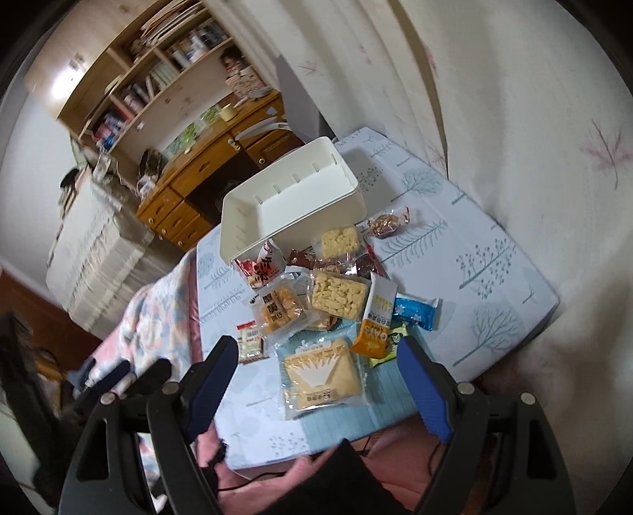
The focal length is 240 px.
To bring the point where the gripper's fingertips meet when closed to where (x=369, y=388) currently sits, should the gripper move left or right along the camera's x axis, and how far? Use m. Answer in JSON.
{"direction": "right", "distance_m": 0.074}

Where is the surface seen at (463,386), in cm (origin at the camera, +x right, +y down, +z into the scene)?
(5.7, 4.4, 7.5)

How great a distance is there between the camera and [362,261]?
1.308 feet

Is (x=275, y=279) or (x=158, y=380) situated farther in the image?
(x=275, y=279)

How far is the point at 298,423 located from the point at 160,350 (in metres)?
0.699

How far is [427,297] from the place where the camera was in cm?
34.0

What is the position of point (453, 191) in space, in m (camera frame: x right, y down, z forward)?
(0.263, -0.156, 0.394)

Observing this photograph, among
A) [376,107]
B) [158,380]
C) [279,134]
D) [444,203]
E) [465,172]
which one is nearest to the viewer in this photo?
[158,380]

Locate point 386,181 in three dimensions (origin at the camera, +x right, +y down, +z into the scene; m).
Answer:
(0.149, -0.197, 0.481)

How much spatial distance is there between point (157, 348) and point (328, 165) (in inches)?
34.75

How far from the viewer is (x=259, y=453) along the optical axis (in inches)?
12.90

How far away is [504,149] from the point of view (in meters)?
0.217

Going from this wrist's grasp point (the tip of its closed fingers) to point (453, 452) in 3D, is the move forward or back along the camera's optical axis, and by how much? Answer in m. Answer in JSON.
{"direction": "back", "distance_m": 0.082}

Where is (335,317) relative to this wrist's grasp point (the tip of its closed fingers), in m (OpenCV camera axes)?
(0.028, 0.036, 0.257)

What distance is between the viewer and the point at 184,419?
0.064 m

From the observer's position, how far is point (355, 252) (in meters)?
0.413

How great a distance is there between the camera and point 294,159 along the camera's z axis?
554 millimetres

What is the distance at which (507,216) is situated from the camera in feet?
0.985

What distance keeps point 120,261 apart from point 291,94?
4.952ft

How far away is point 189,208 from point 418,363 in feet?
5.187

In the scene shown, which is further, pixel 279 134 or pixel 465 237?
pixel 279 134

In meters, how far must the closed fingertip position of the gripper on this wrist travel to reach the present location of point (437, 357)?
0.248

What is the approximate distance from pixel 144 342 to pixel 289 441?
833mm

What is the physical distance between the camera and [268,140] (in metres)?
1.208

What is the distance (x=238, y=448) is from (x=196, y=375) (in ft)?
1.314

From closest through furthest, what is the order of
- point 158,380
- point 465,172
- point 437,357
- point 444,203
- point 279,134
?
1. point 158,380
2. point 437,357
3. point 465,172
4. point 444,203
5. point 279,134

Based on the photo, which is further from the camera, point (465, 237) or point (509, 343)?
point (465, 237)
